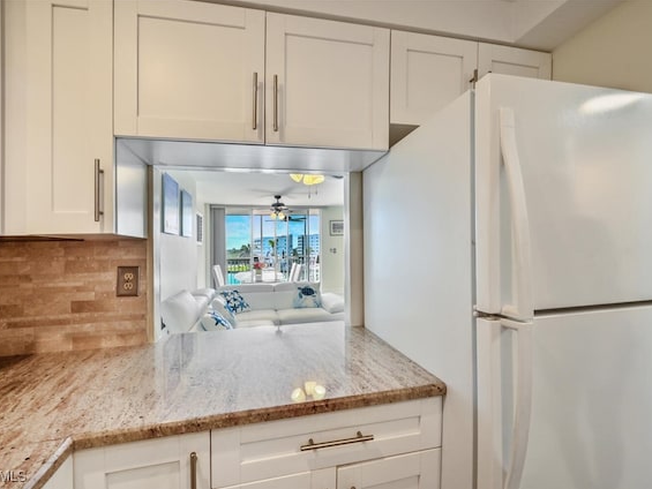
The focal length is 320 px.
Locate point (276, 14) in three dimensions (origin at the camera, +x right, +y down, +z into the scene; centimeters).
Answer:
(-17, -80, 109)

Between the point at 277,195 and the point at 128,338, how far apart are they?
4.20 metres

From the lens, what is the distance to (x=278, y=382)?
101cm

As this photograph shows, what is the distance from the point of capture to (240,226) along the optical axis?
686 centimetres

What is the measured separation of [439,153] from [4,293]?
1.68 meters

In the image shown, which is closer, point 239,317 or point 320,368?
point 320,368

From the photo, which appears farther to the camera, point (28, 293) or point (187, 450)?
point (28, 293)

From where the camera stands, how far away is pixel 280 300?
15.0 ft

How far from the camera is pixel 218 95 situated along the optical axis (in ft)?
3.47

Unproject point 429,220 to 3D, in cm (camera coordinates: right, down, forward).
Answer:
(33, -7, 101)

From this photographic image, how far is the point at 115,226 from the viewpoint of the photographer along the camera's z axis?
1.01 metres

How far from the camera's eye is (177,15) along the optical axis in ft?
3.33

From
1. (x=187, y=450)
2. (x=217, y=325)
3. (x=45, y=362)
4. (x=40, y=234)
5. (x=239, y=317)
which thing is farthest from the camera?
(x=239, y=317)

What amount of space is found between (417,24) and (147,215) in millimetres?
1364

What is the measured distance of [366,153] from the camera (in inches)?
50.4

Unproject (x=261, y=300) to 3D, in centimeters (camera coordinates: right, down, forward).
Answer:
(-94, 81, 453)

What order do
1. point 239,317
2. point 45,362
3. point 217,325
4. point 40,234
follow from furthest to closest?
point 239,317
point 217,325
point 45,362
point 40,234

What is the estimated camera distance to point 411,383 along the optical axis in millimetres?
984

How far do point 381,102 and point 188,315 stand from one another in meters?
1.59

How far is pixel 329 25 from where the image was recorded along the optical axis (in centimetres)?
114

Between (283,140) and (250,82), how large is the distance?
217 millimetres

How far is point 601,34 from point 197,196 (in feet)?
14.2

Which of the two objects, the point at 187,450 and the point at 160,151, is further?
the point at 160,151
